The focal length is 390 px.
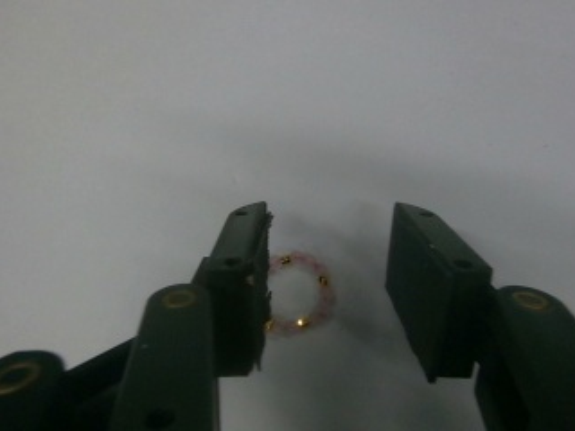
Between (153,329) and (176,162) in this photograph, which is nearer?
(153,329)

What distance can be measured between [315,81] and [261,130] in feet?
0.10

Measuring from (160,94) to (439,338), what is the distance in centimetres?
14.0

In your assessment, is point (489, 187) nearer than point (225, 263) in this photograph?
No

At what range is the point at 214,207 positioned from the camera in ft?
0.46

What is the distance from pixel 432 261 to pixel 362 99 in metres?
0.09

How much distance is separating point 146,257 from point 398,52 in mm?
126

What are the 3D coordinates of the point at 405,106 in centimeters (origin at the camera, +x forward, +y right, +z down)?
(14.9, 4.5, -4.2)

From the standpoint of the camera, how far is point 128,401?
5.0cm

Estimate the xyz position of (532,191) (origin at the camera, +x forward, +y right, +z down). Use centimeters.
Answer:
(13.2, 8.4, -0.8)

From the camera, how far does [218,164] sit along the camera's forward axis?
0.15 metres

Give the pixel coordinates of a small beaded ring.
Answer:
(297, 291)

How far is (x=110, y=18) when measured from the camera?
18.0 cm

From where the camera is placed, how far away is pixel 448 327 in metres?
0.07

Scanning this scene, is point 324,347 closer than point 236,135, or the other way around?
point 324,347

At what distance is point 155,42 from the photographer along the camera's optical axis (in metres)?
0.17

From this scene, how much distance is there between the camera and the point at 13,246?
0.469ft

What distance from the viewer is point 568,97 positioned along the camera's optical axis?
0.471 ft
